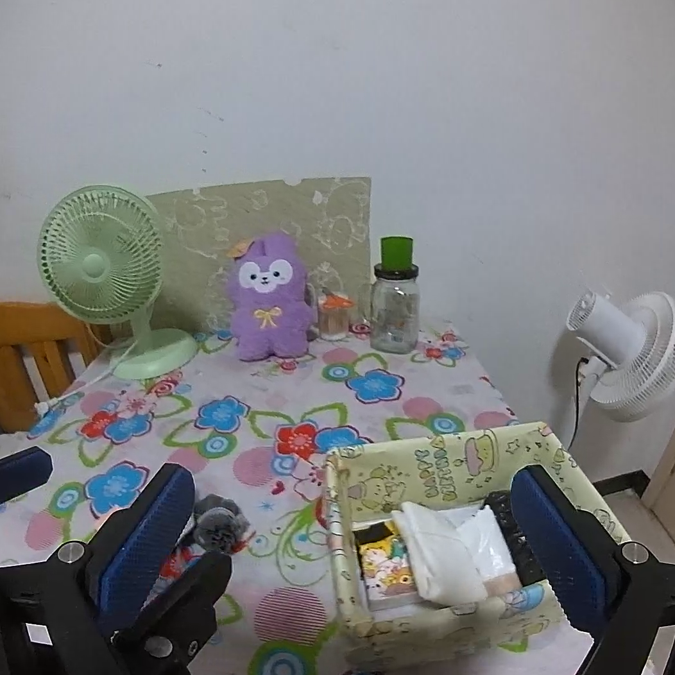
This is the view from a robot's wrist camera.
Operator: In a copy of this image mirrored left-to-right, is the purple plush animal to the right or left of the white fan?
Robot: right
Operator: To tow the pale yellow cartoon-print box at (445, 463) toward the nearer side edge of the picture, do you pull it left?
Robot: no
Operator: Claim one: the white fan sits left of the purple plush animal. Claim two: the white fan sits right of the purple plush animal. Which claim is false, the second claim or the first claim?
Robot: the first claim
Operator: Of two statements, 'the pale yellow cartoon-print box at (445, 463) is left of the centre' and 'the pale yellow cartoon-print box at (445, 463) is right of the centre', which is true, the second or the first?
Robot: the second
